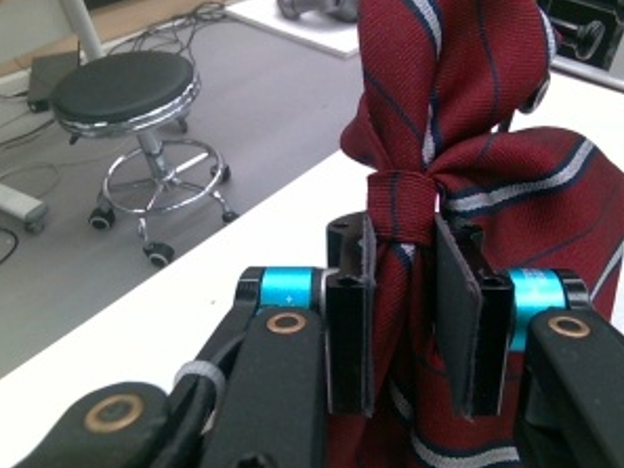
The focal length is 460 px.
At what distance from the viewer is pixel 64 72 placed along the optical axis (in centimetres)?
193.1

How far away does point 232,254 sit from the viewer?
37.1cm

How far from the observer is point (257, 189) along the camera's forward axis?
140.7 cm

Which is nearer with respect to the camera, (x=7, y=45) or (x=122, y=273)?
(x=122, y=273)

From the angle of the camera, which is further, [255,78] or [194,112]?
[255,78]

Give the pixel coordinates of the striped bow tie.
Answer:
(406,240)

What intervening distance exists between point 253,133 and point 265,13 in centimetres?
104.2

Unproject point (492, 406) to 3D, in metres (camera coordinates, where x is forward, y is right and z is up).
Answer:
(0.078, 0.032, -0.031)

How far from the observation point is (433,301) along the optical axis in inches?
3.83

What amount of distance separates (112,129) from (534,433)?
40.52 inches

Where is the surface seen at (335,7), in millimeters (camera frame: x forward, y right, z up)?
(2134, 111, 1069)

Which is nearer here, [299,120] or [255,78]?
[299,120]

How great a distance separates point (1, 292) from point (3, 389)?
1052 millimetres

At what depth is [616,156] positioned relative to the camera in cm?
39.3

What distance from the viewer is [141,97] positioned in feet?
3.239

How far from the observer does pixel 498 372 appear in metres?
0.076

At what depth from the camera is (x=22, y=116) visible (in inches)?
70.86

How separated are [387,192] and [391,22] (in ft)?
0.112
